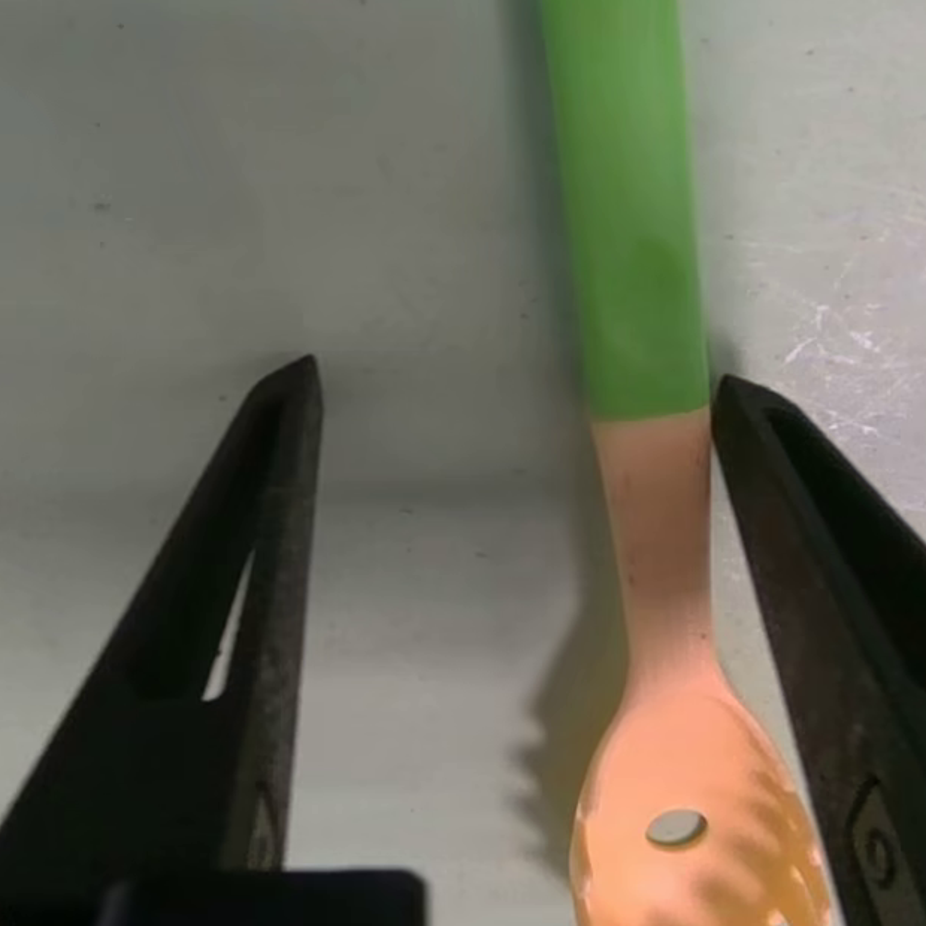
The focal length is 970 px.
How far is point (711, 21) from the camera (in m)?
0.110
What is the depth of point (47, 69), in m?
0.109
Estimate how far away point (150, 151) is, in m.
0.112
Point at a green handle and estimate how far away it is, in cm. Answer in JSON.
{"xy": [656, 326], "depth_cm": 10.9}
